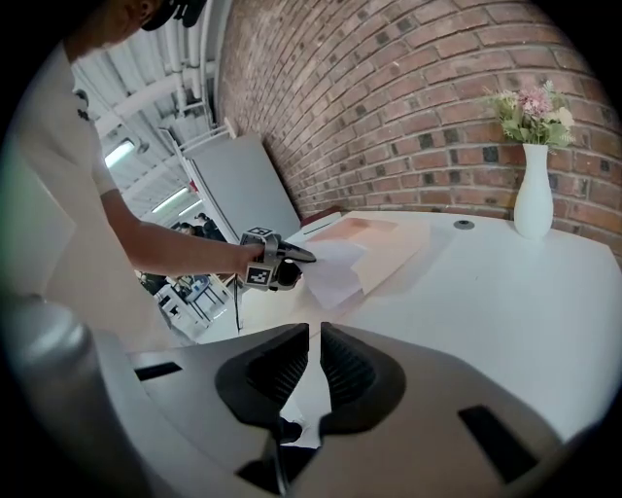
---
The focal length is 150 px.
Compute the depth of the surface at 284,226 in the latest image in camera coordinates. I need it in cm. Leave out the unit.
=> 123.2
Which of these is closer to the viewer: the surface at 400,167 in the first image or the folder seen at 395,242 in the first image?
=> folder seen at 395,242 in the first image
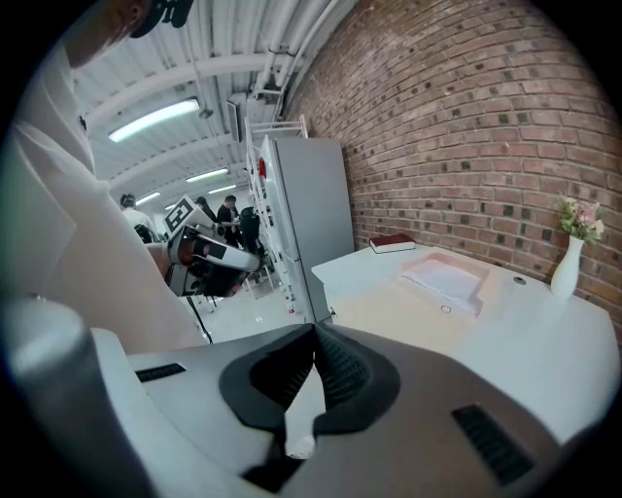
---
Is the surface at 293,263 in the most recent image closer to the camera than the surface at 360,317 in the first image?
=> No
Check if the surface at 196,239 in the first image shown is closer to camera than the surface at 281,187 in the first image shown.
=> Yes
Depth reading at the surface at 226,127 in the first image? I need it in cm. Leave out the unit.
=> 128.7
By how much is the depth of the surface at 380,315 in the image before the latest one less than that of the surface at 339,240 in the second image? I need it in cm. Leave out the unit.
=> 100.5
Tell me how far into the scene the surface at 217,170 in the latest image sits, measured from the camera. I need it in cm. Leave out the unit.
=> 368.7
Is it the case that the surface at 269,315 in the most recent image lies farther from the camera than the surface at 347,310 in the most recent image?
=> Yes
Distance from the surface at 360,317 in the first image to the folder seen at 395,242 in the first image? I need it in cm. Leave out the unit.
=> 17.4
